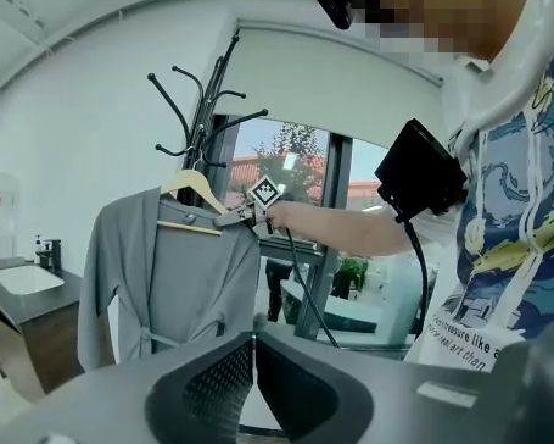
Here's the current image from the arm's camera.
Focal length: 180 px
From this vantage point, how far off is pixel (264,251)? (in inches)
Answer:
38.5 inches
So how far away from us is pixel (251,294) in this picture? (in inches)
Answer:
20.6 inches
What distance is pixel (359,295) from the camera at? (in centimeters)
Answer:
112.1 centimeters
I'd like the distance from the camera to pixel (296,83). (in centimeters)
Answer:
96.5 centimeters
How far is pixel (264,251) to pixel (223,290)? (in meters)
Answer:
0.508 meters
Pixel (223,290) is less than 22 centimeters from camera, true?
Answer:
No
